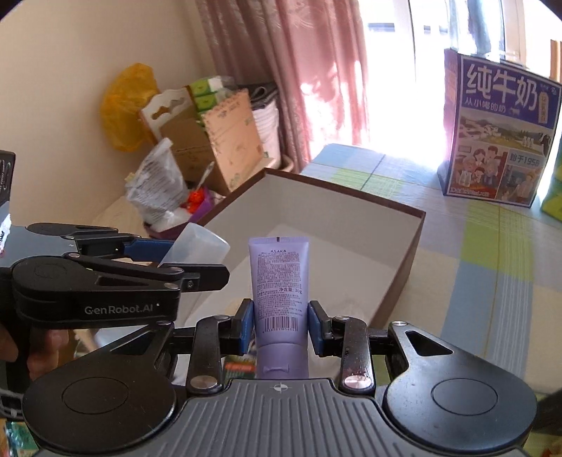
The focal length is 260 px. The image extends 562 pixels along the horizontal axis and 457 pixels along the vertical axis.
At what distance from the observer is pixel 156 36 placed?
44.75 inches

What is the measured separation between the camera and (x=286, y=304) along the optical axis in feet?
0.420

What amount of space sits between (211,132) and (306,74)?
2.324ft

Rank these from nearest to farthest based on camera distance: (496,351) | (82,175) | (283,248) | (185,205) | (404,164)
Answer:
(283,248) → (496,351) → (404,164) → (185,205) → (82,175)

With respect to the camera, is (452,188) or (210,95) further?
(210,95)

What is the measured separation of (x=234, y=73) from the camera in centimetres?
147.8

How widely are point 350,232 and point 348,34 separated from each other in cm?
121.9

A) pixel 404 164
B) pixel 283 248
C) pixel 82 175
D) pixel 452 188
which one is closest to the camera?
pixel 283 248

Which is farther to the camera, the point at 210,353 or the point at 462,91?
the point at 462,91

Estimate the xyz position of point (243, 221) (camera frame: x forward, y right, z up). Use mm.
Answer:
(393, -56, 34)

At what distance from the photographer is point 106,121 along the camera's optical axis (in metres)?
1.050

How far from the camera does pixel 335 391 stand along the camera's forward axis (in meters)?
0.055

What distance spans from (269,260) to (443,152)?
0.476m

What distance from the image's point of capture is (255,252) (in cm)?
15.3

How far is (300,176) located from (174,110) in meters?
1.173

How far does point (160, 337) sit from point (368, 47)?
1.438m

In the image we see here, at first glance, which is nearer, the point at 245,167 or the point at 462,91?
the point at 462,91

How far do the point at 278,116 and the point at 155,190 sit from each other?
0.901 m

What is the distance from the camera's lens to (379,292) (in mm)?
331

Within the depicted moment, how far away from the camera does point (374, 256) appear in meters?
0.363

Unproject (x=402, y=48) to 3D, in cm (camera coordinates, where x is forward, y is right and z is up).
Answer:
(101.1, 64.9, 104.8)

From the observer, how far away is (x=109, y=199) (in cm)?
131.4

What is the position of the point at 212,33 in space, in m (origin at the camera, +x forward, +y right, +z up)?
(1.250, -0.441, 1.346)
